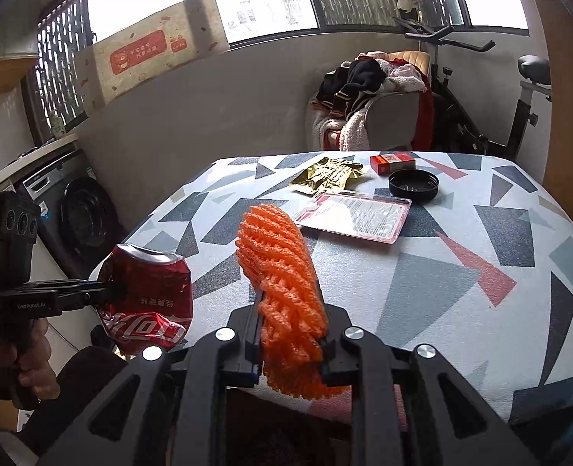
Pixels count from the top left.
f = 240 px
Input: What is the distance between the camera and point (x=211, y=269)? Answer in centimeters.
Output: ~32.8 cm
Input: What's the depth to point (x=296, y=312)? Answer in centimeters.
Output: ~8.0 cm
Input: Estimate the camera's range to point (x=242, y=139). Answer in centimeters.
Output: ~126.3 cm
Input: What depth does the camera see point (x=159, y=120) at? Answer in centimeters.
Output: ~108.7 cm
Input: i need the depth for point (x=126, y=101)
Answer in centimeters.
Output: ~97.0 cm
